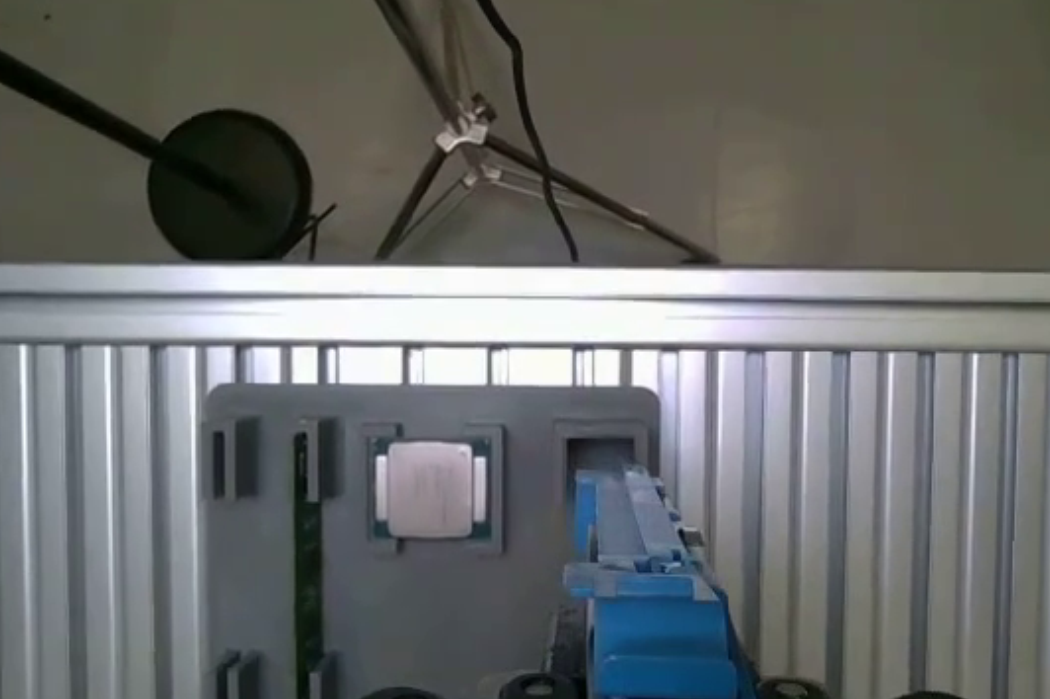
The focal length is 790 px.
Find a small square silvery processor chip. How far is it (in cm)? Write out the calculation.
Location: (427, 472)
Edge pixels: (429, 443), (429, 538)
Apparent size = 538 - 443 = 95 px
Actual size ~ 4.1 cm
Depth = focal length * actual size / apparent size = 790 * 4.1 / 95 = 34.1 cm
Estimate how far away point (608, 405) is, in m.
0.354
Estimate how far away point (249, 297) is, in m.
0.359
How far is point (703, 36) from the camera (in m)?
1.175
